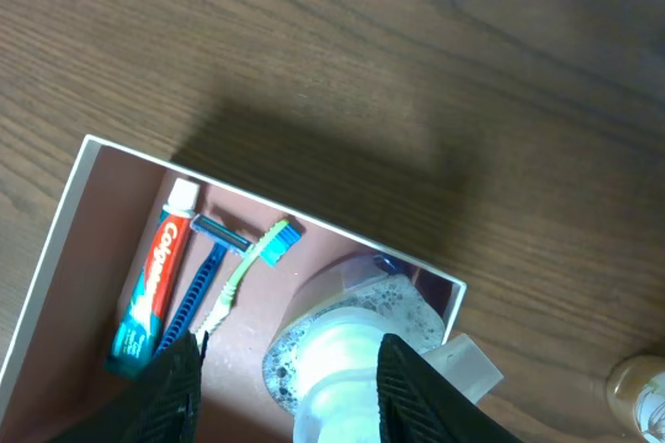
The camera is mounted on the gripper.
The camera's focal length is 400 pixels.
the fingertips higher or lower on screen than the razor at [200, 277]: lower
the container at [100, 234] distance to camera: 9.0 inches
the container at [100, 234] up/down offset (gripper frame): 1.2 inches down
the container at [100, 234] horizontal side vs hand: left
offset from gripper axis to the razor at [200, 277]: 2.4 inches left, 3.1 inches down
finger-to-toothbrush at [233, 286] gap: 7.0 inches
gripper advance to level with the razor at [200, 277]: 6.3 inches
